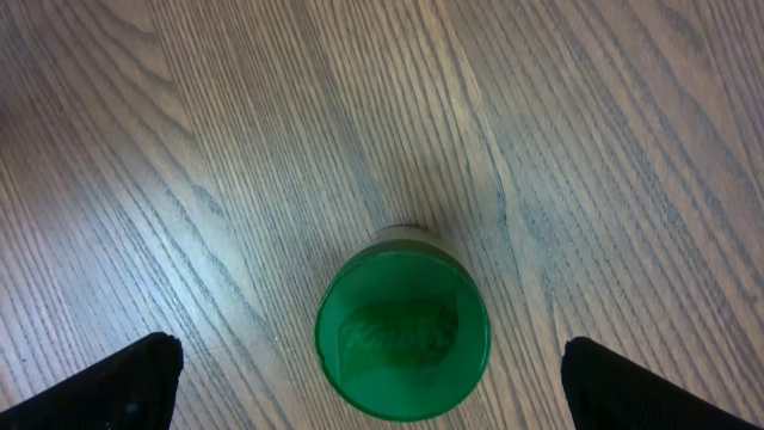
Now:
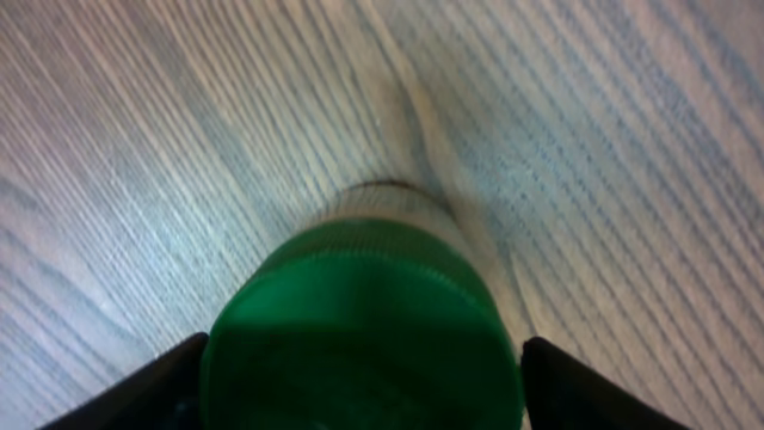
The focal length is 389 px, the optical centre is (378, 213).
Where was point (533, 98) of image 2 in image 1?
[582, 200]
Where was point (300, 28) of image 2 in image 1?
[437, 129]
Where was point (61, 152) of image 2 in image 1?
[250, 178]
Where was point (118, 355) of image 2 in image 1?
[246, 332]
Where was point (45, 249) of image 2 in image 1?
[217, 243]
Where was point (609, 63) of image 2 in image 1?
[634, 187]
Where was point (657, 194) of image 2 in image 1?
[658, 278]
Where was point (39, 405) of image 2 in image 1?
hidden
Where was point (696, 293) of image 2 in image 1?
[680, 353]
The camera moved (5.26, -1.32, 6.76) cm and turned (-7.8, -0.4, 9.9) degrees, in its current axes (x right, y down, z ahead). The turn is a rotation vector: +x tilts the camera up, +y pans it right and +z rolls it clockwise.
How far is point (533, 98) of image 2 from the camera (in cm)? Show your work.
Match in image 1: (582, 200)
Lens distortion: small
Without the rotation = (582, 200) rotated by (7.8, 0.4, -9.9) degrees = (580, 110)
Disparity in x = 580 − 533 = 47 px
Pixels from centre = 580 − 378 = 202 px
Depth = (focal length × move right − pixels from centre × move ahead) ÷ disparity = (389 × 5.26 − 202 × 6.76) ÷ 47 = (2046.14 − 1365.52) ÷ 47 = 680.62 ÷ 47 = 14.5 cm
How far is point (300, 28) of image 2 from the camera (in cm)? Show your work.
Match in image 1: (437, 129)
Lens distortion: small
Without the rotation = (437, 129) rotated by (7.8, 0.4, -9.9) degrees = (422, 62)
Disparity in x = 422 − 300 = 122 px
Pixels from centre = 422 − 378 = 44 px
Depth = (focal length × move right − pixels from centre × move ahead) ÷ disparity = (389 × 5.26 − 44 × 6.76) ÷ 122 = (2046.14 − 297.44) ÷ 122 = 1748.7 ÷ 122 = 14.3 cm
